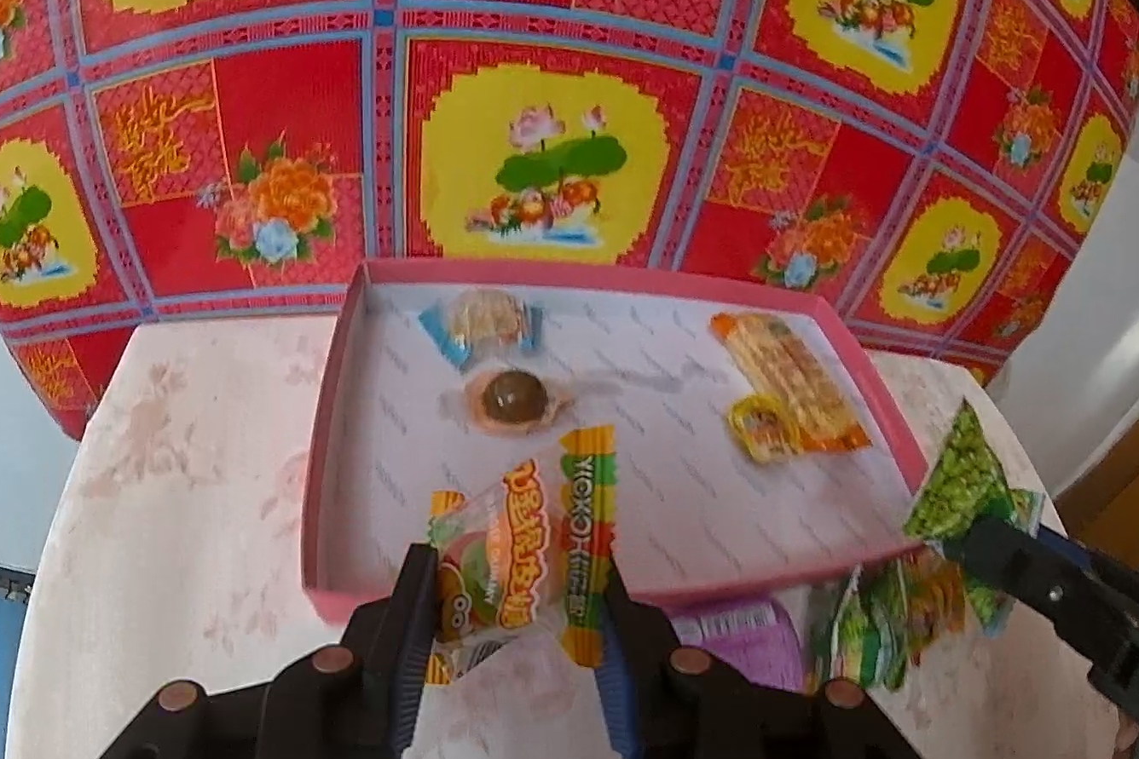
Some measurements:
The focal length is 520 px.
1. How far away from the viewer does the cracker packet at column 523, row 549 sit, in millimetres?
97 mm
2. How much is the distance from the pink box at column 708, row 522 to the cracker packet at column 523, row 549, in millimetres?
140 mm
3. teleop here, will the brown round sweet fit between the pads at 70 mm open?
yes
